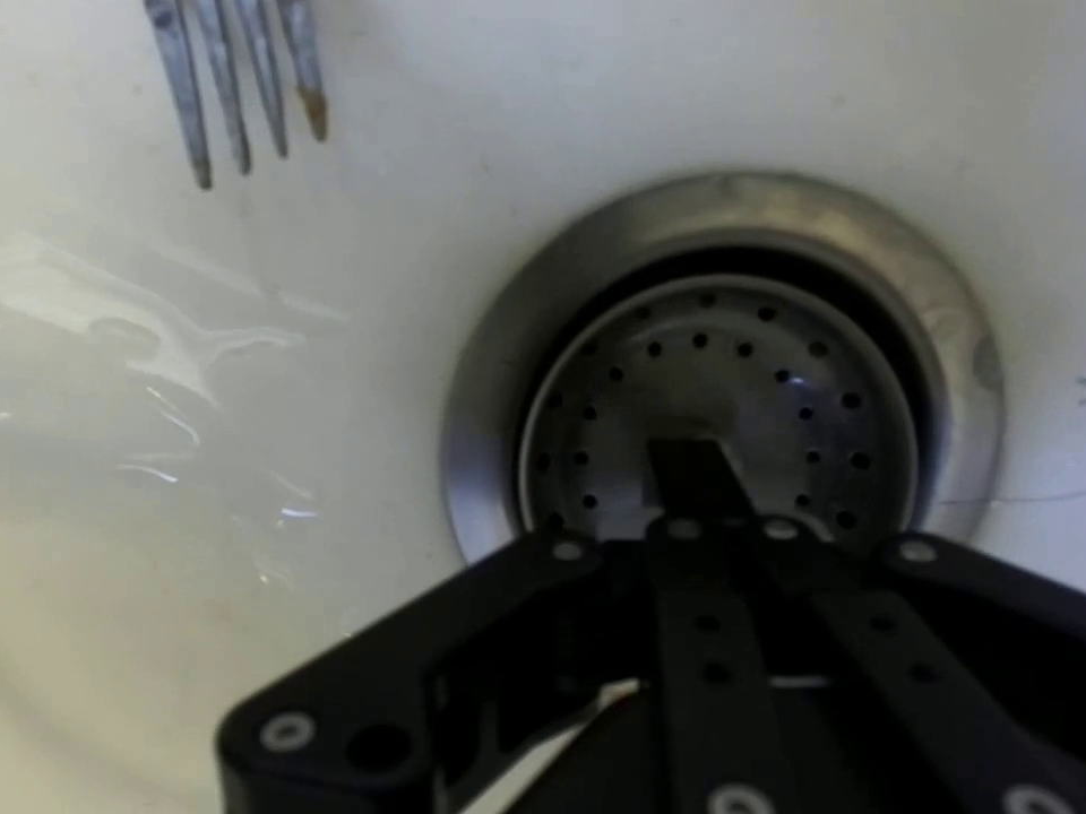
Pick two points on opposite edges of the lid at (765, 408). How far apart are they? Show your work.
Physical size ≈ 7.4 cm
Edge pixels: (529, 407), (907, 409)
Apparent size = √((907 - 529)² + (409 - 407)²) = 378 px
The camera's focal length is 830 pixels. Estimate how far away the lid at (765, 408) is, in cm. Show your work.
Distance = focal length · physical size / apparent size = 830 · 7.4 / 378 = 16.2 cm
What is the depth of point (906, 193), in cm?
15.0
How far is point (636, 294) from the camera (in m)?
0.157
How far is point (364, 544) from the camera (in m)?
0.169
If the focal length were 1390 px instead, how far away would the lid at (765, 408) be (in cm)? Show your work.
Distance = focal length · physical size / apparent size = 1390 · 7.4 / 378 = 27.2 cm
